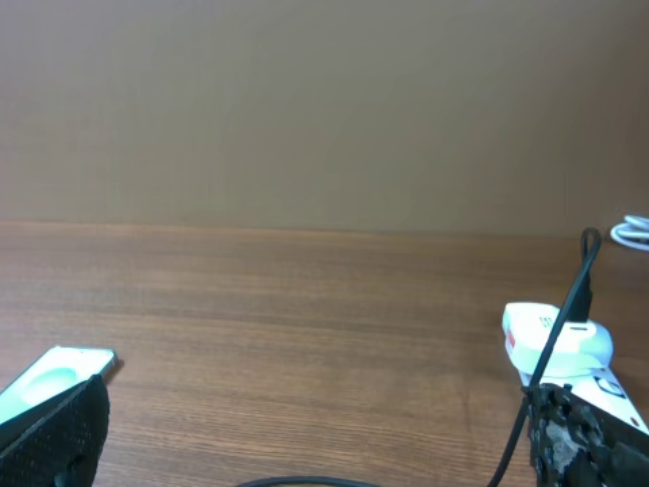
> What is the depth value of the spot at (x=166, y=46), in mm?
About 565mm from the camera.
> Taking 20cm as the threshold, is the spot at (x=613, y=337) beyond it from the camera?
Yes.
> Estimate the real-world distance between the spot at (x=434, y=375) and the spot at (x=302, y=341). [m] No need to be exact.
Looks like 0.12m.
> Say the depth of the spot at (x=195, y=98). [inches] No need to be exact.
23in or so.
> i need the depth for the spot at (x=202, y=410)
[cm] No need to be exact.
34cm from the camera.
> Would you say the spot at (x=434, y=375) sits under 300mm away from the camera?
No.
